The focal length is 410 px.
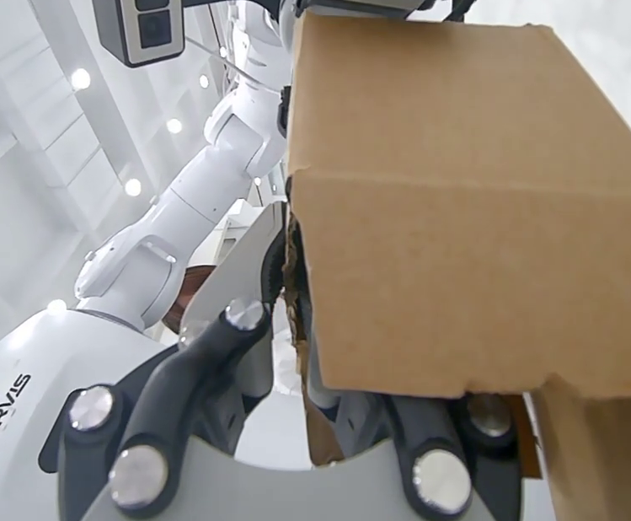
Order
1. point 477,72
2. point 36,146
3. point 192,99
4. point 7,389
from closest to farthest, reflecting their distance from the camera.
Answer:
point 477,72 < point 7,389 < point 36,146 < point 192,99

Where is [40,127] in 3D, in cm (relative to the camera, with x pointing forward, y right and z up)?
(385.8, -287.6, 135.5)

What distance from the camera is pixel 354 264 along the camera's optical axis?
7.1 centimetres

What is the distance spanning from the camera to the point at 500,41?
0.360 ft

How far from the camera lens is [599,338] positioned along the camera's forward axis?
0.07 meters

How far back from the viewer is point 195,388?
0.07 meters

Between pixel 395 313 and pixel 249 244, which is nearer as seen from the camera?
pixel 395 313

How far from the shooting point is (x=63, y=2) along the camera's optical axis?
12.446 ft

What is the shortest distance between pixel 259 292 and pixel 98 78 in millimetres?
5482

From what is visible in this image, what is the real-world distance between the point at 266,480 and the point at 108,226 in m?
5.43

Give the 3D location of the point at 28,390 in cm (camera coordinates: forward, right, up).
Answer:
(35.5, -25.3, -11.5)

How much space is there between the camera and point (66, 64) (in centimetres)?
421.7

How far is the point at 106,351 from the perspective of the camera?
1.365ft

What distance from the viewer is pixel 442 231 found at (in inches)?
2.79

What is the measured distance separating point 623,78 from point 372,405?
0.899ft

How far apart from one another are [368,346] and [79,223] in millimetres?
5151

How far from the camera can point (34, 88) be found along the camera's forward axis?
3788 mm

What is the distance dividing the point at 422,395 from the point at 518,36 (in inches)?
4.30

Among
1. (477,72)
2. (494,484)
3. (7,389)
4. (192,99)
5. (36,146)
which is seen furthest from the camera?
(192,99)

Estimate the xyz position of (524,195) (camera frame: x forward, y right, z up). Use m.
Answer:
(0.072, 0.038, 0.012)

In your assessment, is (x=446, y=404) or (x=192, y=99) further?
(x=192, y=99)

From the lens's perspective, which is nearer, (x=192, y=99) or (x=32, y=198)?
(x=32, y=198)

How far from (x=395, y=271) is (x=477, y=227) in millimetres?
17
